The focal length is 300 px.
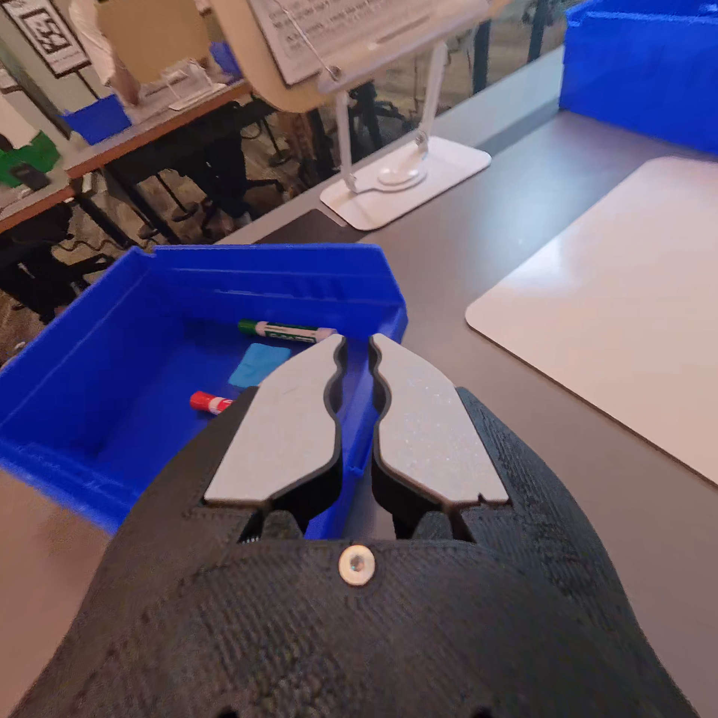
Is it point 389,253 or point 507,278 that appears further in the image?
point 389,253

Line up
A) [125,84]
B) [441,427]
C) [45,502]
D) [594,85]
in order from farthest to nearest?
[125,84] > [594,85] > [45,502] > [441,427]

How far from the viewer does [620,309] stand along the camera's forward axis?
9.94 inches

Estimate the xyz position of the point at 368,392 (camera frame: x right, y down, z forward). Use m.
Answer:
(0.006, 0.023, 0.211)

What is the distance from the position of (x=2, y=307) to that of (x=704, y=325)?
3770 millimetres

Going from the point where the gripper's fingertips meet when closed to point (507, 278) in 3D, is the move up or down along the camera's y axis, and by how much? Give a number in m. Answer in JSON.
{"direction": "up", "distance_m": 0.073}

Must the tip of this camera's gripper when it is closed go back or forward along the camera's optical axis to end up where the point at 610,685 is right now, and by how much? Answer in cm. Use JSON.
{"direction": "back", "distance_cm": 10.6}

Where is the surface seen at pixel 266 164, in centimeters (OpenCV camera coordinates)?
(-81.4, -170.5, 263.8)

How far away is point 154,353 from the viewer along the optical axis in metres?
0.350

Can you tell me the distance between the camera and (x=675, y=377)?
0.213 meters

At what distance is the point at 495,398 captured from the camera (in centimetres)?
23.9

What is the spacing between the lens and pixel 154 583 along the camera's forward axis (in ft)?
0.166

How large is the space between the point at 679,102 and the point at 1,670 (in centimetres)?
79.9

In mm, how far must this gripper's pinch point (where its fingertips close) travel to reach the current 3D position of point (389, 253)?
262

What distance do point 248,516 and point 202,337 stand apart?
35.6 centimetres

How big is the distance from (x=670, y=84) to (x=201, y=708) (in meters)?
0.580

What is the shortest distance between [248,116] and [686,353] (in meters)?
1.697

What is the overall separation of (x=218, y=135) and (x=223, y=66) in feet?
0.996

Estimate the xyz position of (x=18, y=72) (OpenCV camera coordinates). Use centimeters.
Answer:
(-391.2, -329.7, 346.4)

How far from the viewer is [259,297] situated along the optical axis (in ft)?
1.011

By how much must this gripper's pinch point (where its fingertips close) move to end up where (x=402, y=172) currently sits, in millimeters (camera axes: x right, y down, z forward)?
(65, -271, 309)

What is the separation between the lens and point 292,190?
6.838 feet

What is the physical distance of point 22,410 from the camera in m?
0.257

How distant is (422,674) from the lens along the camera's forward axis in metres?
0.039

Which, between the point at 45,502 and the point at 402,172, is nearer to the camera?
the point at 45,502

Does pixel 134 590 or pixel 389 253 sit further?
pixel 389 253

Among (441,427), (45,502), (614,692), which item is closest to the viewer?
(614,692)
